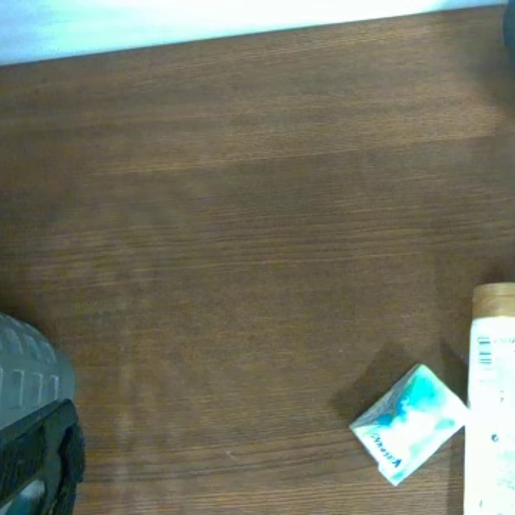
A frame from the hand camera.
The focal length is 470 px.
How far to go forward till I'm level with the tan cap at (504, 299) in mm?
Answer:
roughly 232 millimetres
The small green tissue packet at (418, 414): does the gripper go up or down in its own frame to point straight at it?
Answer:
down
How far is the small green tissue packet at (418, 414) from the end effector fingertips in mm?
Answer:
roughly 263 millimetres
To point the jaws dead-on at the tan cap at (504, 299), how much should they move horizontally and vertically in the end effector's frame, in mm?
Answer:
145 millimetres right, 110 millimetres down
